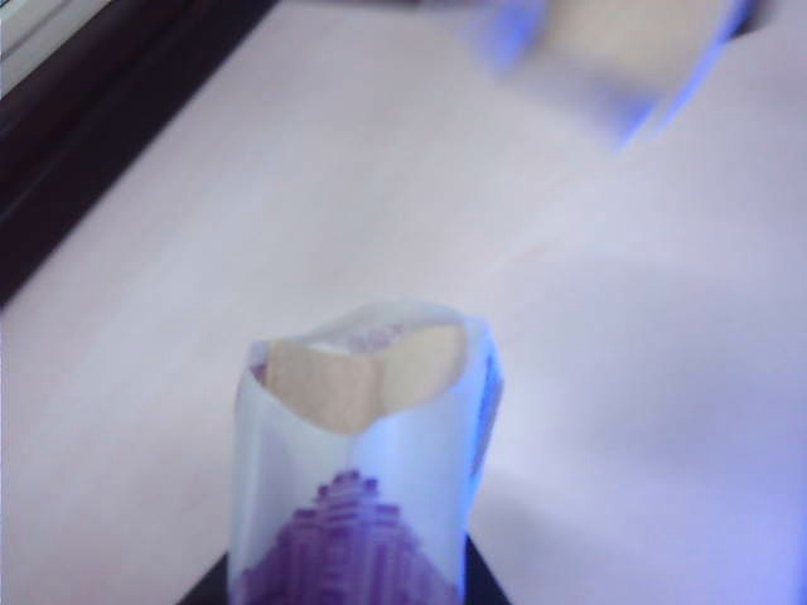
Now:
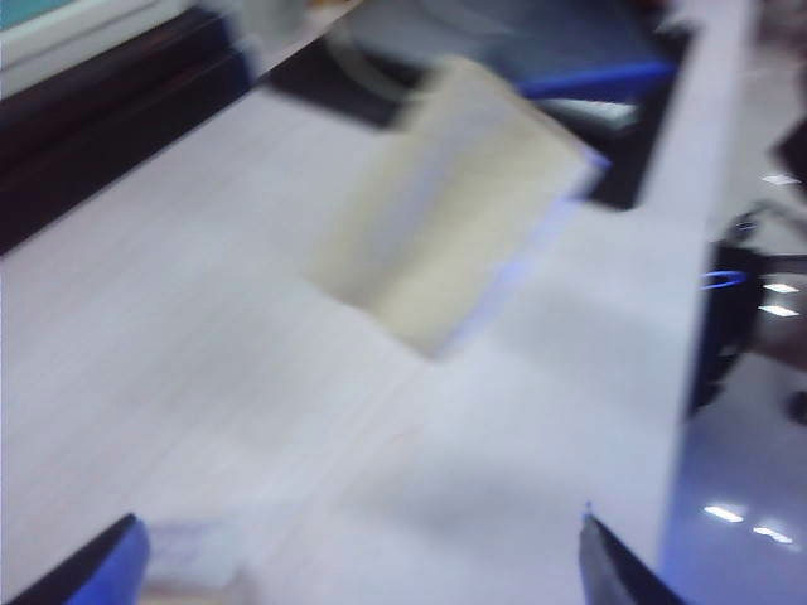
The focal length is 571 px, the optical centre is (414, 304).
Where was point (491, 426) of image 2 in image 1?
[602, 326]
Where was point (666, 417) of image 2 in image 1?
out of view
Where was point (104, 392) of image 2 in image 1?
[196, 332]
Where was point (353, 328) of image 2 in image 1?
[435, 232]
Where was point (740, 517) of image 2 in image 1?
out of view
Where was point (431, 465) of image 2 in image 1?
[533, 378]
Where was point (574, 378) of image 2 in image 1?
[711, 255]
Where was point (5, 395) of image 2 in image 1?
[112, 344]
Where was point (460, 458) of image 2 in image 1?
[567, 367]
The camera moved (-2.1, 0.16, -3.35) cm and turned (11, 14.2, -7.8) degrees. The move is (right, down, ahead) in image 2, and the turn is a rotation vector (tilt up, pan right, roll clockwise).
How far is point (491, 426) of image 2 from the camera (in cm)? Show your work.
In image 1: (602, 326)
Lens distortion: small
With the camera's turn undone = (602, 326) rotated by (-11, -14.2, 7.8) degrees = (445, 450)
Disparity in x = 445 − 491 = -46 px
Pixels from centre = 445 − 414 = 31 px
Depth = (focal length × move right − pixels from centre × move ahead) ÷ disparity = (571 × (-2.1) − 31 × (-3.35)) ÷ (-46) = (-1199.1 − (-103.85)) ÷ (-46) = -1095.25 ÷ (-46) = 23.8 cm
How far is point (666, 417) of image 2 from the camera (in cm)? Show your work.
In image 1: out of view, so can't triangulate
Depth by eye ≈ 25.1 cm
